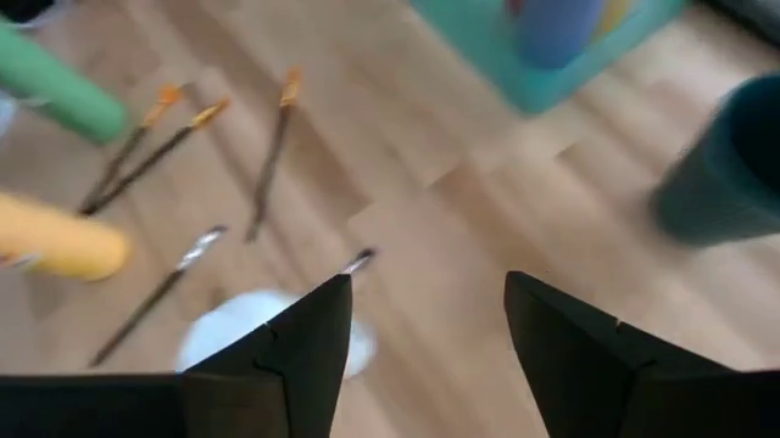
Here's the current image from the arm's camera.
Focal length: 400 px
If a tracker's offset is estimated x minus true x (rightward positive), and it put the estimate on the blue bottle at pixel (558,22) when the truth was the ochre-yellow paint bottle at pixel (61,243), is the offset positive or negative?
positive
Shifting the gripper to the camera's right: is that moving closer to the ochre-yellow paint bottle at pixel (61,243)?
no
